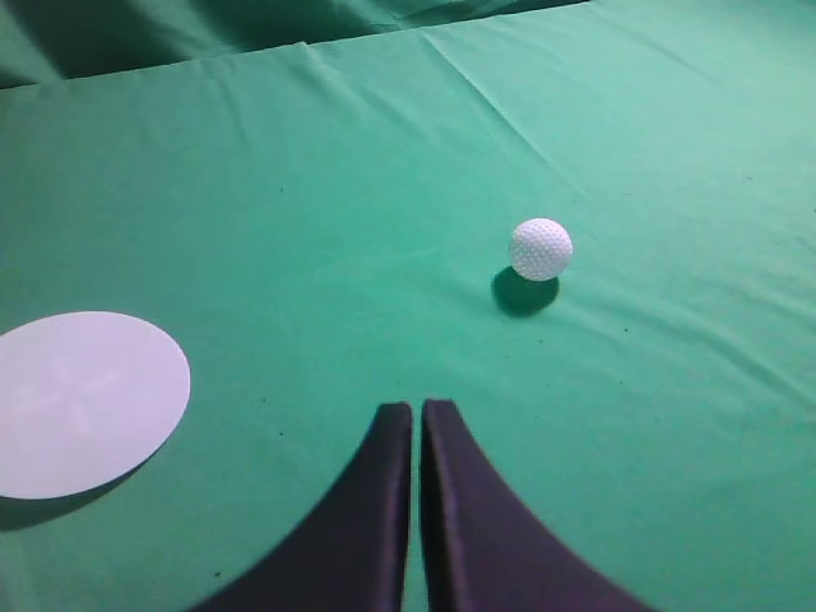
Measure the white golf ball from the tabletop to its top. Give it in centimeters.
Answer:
It's 4 cm tall.
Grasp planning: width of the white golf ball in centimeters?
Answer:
I'd put it at 4 cm.
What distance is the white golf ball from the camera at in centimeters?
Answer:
Somewhere near 38 cm.
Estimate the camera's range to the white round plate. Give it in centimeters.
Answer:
The depth is 33 cm.
